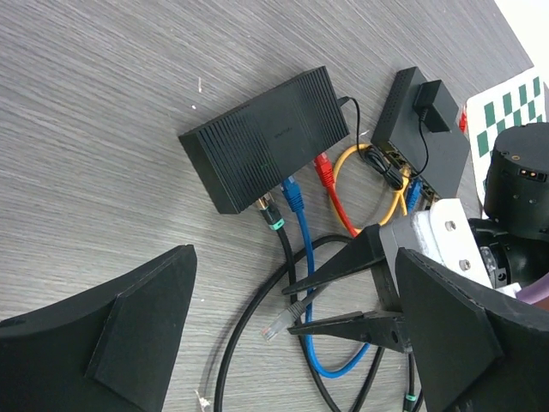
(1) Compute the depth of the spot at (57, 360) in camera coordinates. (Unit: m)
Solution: 0.067 meters.
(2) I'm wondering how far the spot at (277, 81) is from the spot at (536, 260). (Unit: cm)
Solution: 24.1 centimeters.
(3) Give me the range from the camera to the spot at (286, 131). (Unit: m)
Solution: 0.297 meters.
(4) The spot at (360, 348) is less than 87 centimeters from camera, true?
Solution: Yes.
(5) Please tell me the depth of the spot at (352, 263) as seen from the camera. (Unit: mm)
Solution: 255 millimeters.
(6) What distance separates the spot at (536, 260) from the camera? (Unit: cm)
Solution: 23.2 centimeters.
